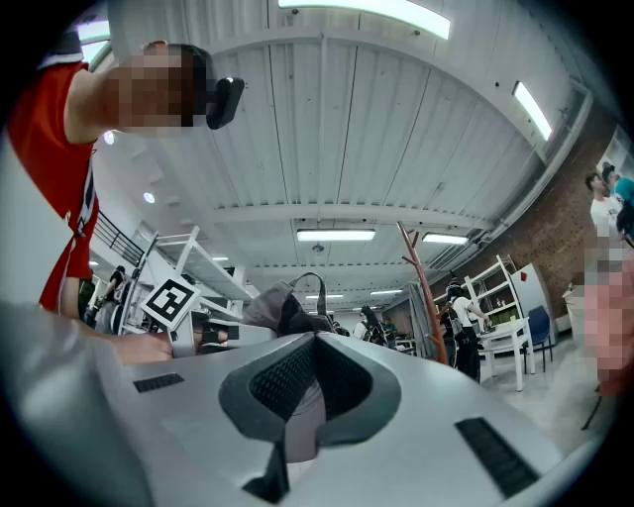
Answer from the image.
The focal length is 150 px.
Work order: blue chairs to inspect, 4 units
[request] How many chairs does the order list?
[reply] The order lists 4 units.
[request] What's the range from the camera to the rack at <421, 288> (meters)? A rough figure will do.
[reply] about 0.6 meters
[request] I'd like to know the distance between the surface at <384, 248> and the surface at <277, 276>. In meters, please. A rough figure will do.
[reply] about 2.9 meters
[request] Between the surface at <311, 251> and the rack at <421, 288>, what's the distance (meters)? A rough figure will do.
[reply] about 2.6 meters
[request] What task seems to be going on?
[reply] Handling grey fabric or a soft bag with a gripper
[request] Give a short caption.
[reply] Fisheye gripper view of a busy workspace
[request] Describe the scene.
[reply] A fisheye view looks past a pale gripper with black textured jaws into a large room with a white ribbed ceiling and long lights. A person in a red top with a device on their head stands at the left, near a black-and-white square marker. Other people, white frames, a wooden stand and a blue chair are further back.
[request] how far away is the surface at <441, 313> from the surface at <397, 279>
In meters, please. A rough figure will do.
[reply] about 4.7 meters
